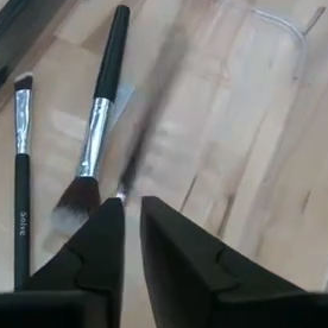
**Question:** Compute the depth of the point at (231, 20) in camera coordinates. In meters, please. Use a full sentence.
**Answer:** Seen from the camera, the point at (231, 20) lies at a depth of 0.249 m.

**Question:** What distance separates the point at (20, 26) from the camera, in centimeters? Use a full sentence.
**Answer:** Looking through the camera, the point at (20, 26) is about 21.9 cm away.

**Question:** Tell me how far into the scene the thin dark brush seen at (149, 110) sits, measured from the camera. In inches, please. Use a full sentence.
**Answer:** Looking through the camera, the thin dark brush seen at (149, 110) is about 8.5 in away.

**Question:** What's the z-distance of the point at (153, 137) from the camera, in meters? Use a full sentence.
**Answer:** The point at (153, 137) appears at a camera distance of 0.211 m.

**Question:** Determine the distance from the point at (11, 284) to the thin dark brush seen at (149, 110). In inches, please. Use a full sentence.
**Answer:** The 3D distance between the point at (11, 284) and the thin dark brush seen at (149, 110) comes to 4.6 in.

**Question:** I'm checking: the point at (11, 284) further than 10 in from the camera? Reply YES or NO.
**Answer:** NO

